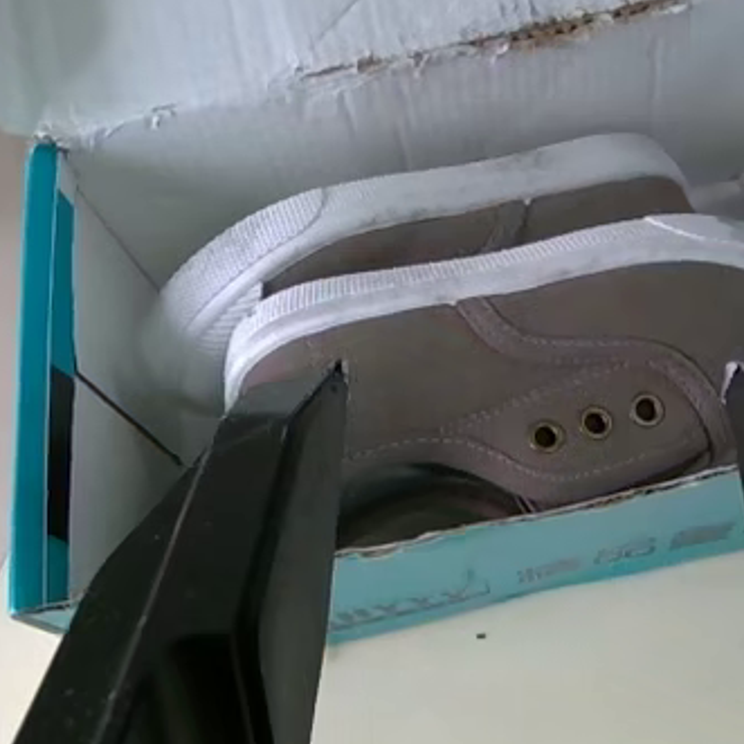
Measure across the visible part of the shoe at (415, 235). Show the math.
Real size ≈ 15.2 cm
Endpoints: (145, 351), (645, 137)
Size in pixels = √((645 − 145)² + (351 − 137)²) = 544 px
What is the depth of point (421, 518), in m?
0.202
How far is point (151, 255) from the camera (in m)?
0.257
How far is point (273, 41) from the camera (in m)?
0.225
